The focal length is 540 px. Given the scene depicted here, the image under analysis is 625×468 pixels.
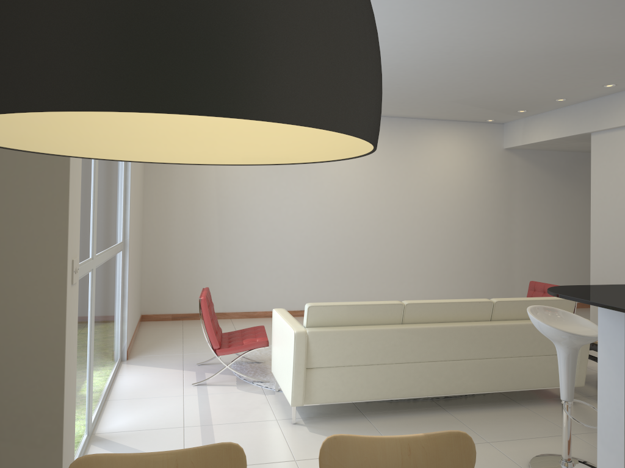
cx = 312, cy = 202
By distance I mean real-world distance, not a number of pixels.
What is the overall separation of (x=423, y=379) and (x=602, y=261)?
415cm

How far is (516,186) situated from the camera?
928 cm

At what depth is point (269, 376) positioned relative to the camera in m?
5.25

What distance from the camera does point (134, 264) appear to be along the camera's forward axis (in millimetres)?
6517

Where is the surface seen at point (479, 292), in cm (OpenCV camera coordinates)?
(281, 152, 909)

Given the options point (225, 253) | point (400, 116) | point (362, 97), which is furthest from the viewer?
point (400, 116)

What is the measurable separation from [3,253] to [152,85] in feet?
6.46

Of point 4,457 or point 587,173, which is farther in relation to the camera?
point 587,173

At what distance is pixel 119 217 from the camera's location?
5.40 metres

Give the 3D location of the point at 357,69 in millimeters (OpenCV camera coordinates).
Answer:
(53, -157, 642)

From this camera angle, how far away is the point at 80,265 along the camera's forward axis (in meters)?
3.33

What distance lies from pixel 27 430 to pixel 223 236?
5973 mm

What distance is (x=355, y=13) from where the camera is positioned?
648 mm

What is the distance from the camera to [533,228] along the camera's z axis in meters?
9.35

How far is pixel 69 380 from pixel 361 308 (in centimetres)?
233

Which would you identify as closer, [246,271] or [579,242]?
[246,271]

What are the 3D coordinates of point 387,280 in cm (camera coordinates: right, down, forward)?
(120, 127, 870)

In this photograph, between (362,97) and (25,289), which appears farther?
(25,289)

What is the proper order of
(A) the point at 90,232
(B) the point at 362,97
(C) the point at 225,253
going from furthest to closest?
1. (C) the point at 225,253
2. (A) the point at 90,232
3. (B) the point at 362,97

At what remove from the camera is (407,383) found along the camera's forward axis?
4.26 meters

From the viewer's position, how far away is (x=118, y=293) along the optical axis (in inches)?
216

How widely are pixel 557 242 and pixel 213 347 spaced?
271 inches

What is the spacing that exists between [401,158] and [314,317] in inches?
204
